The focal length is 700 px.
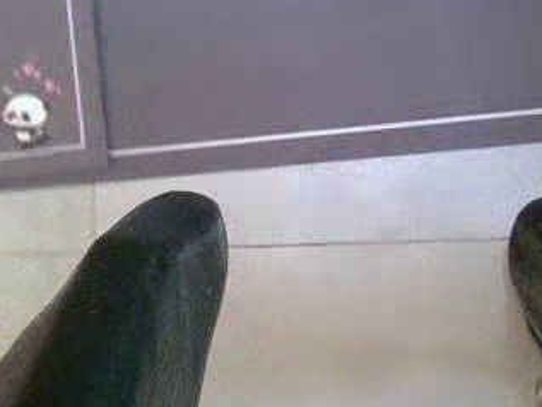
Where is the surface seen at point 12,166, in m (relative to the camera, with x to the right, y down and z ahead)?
(-0.250, -0.036, 0.694)

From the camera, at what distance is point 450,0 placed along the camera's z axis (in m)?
0.600

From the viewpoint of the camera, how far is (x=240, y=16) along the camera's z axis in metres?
0.639

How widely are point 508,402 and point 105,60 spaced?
492 millimetres

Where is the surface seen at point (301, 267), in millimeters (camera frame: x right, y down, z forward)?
(30, 60, 647)

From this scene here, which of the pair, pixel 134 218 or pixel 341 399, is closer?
pixel 134 218

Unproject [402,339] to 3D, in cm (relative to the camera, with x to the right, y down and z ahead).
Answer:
(12.2, 12.5, 63.1)

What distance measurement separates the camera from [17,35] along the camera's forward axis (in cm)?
68.3

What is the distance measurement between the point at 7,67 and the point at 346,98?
33.2cm

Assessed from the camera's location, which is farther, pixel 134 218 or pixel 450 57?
pixel 450 57

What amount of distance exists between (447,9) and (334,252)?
0.244 meters

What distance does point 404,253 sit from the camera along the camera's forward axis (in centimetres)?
62.7

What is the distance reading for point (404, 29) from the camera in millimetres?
610

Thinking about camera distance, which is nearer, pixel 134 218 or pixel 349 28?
pixel 134 218

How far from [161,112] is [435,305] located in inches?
12.31

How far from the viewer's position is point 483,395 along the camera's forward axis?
618 millimetres

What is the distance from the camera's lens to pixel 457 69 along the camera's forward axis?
604 millimetres

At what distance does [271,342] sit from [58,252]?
226 millimetres

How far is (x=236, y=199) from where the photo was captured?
654mm

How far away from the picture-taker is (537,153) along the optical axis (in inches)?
23.51

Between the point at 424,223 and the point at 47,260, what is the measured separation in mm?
368
